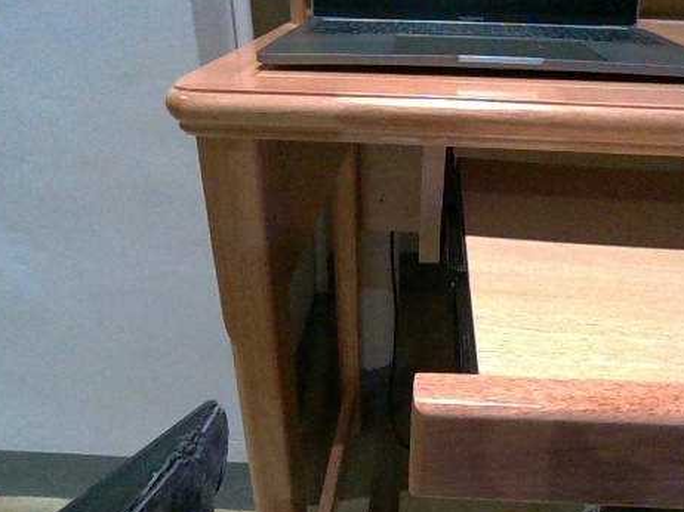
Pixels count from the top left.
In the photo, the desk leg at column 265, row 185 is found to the left of the gripper.
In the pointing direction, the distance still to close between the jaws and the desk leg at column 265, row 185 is 27 cm.
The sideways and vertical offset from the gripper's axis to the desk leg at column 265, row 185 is 9 cm to the left and 5 cm down.
